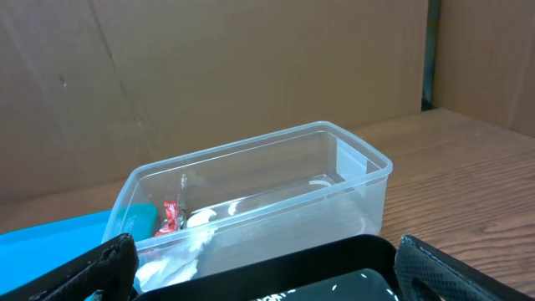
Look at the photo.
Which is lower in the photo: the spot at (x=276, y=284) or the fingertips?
The spot at (x=276, y=284).
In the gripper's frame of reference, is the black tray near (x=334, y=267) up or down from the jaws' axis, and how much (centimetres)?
Down: 16.2 centimeters.
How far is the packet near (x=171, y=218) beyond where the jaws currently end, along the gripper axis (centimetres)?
22.6 centimeters.
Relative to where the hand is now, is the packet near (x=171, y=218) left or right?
Left.
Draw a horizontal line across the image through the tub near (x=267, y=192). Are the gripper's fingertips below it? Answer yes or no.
Yes.
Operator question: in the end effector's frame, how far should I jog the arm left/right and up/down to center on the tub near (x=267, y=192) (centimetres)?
Right: 0.3 centimeters, down: 18.7 centimeters.
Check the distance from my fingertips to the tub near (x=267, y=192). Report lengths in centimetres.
36.9 centimeters.
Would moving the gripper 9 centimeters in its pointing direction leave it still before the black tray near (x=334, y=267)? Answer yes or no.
Yes.
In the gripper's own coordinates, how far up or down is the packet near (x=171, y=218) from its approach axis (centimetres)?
Down: 17.0 centimeters.
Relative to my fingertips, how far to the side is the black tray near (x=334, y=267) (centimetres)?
Right: 7.3 centimeters.
